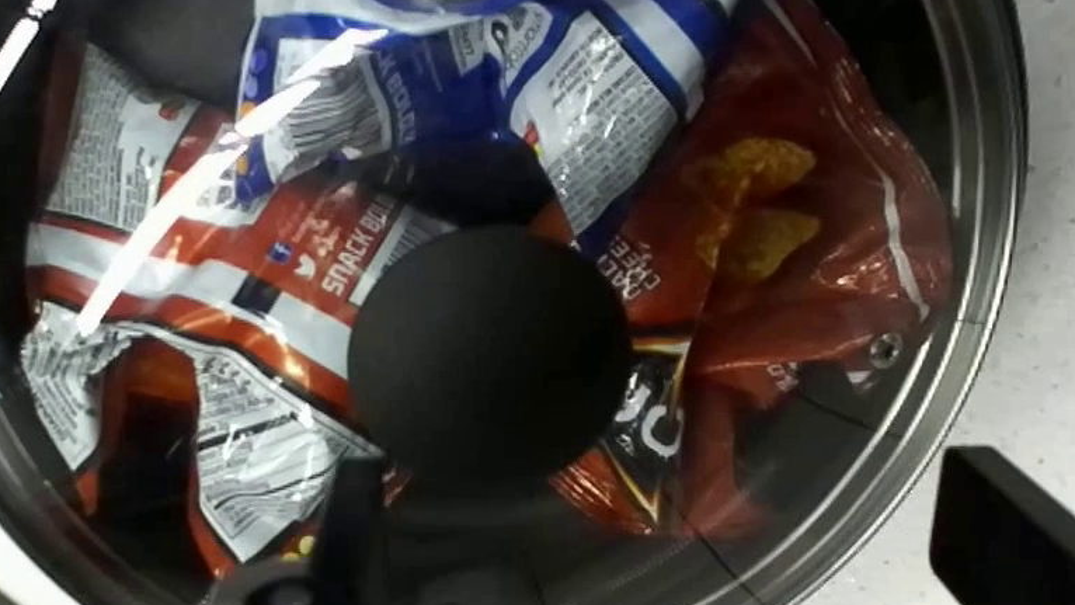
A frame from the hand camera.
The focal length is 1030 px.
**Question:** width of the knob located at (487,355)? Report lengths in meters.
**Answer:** 0.061

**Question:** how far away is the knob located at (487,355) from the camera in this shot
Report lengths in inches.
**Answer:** 8.5

